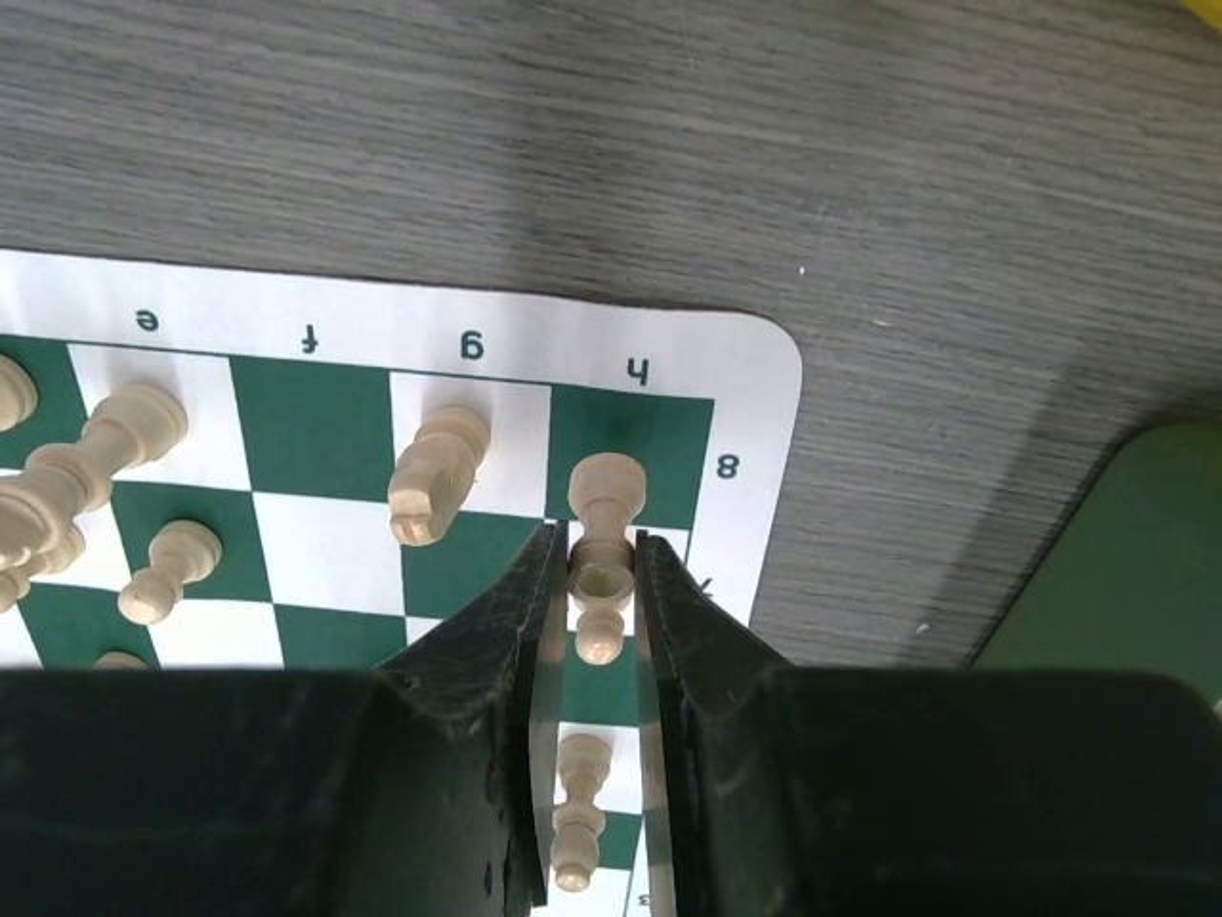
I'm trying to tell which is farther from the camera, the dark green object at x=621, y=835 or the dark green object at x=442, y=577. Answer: I think the dark green object at x=621, y=835.
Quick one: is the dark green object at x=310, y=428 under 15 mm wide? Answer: no
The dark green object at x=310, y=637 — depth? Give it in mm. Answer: 210 mm or so.
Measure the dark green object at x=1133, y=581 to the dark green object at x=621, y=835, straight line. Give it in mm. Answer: The distance is about 175 mm.
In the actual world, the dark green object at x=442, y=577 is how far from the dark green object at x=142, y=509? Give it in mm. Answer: About 78 mm, straight-line.
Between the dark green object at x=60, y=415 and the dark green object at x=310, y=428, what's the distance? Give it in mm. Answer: roughly 61 mm
